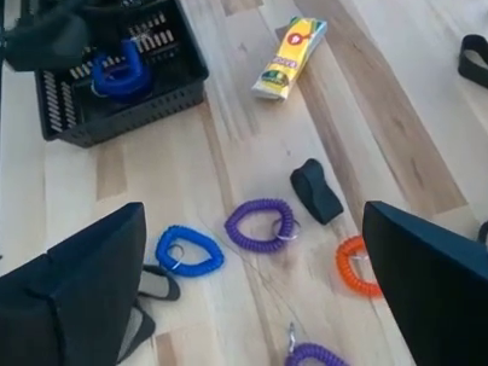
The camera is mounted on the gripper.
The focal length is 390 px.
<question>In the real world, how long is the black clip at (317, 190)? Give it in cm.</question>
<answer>4.9 cm</answer>
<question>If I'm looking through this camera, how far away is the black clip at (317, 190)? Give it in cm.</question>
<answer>30.5 cm</answer>
